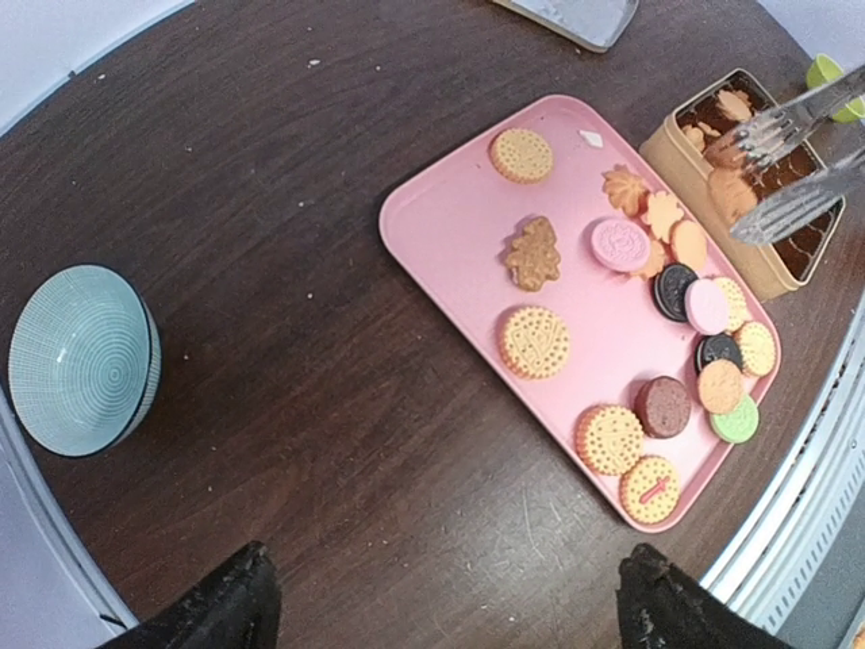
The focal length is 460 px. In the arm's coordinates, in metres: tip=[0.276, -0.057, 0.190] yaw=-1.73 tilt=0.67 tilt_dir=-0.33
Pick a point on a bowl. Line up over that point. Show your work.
Bowl: at (85, 357)
Where the gripper would land: (409, 493)
Offset right in the picture ≈ -0.212 m
Offset up in the picture ≈ 0.070 m
Picture right, in the arm's axes = (cos(yaw), sin(yaw)) = (cos(-1.73), sin(-1.73)) = (-0.159, -0.987)
Picture up, in the arm's axes = (-sin(yaw), cos(yaw)) = (0.987, -0.159)
Move = offset right × picture right + offset up × picture up = -0.212 × (-0.159, -0.987) + 0.070 × (0.987, -0.159) = (0.103, 0.198) m
Target = tip + move = (0.276, -0.057) + (0.103, 0.198) = (0.379, 0.141) m
Length of the move = √(0.103² + 0.198²) = 0.223 m
Lined up to begin with (within 0.02 m)? 0.223 ≥ 0.02, so no
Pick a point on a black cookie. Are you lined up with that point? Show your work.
Black cookie: at (671, 284)
Where the gripper would land: (409, 493)
Offset right in the picture ≈ 0.194 m
Offset up in the picture ≈ 0.145 m
Picture right, in the arm's axes = (cos(yaw), sin(yaw)) = (cos(-1.73), sin(-1.73)) = (-0.159, -0.987)
Picture up, in the arm's axes = (-sin(yaw), cos(yaw)) = (0.987, -0.159)
Move = offset right × picture right + offset up × picture up = 0.194 × (-0.159, -0.987) + 0.145 × (0.987, -0.159) = (0.112, -0.215) m
Target = tip + move = (0.276, -0.057) + (0.112, -0.215) = (0.388, -0.272) m
Length of the move = √(0.112² + (-0.215)²) = 0.242 m
Lined up (within 0.02 m)? 0.242 ≥ 0.02, so no
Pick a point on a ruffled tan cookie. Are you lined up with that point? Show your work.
Ruffled tan cookie: at (626, 189)
Where the gripper would land: (409, 493)
Offset right in the picture ≈ 0.167 m
Offset up in the picture ≈ 0.223 m
Picture right, in the arm's axes = (cos(yaw), sin(yaw)) = (cos(-1.73), sin(-1.73)) = (-0.159, -0.987)
Picture up, in the arm's axes = (-sin(yaw), cos(yaw)) = (0.987, -0.159)
Move = offset right × picture right + offset up × picture up = 0.167 × (-0.159, -0.987) + 0.223 × (0.987, -0.159) = (0.194, -0.200) m
Target = tip + move = (0.276, -0.057) + (0.194, -0.200) = (0.470, -0.257) m
Length of the move = √(0.194² + (-0.200)²) = 0.279 m
Lined up (within 0.02 m)? 0.279 ≥ 0.02, so no
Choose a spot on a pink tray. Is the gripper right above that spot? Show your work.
Pink tray: at (449, 223)
Where the gripper would land: (409, 493)
Offset right in the picture ≈ 0.024 m
Offset up in the picture ≈ 0.179 m
Picture right, in the arm's axes = (cos(yaw), sin(yaw)) = (cos(-1.73), sin(-1.73)) = (-0.159, -0.987)
Picture up, in the arm's axes = (-sin(yaw), cos(yaw)) = (0.987, -0.159)
Move = offset right × picture right + offset up × picture up = 0.024 × (-0.159, -0.987) + 0.179 × (0.987, -0.159) = (0.173, -0.052) m
Target = tip + move = (0.276, -0.057) + (0.173, -0.052) = (0.449, -0.109) m
Length of the move = √(0.173² + (-0.052)²) = 0.181 m
Lined up (within 0.02 m)? 0.181 ≥ 0.02, so no
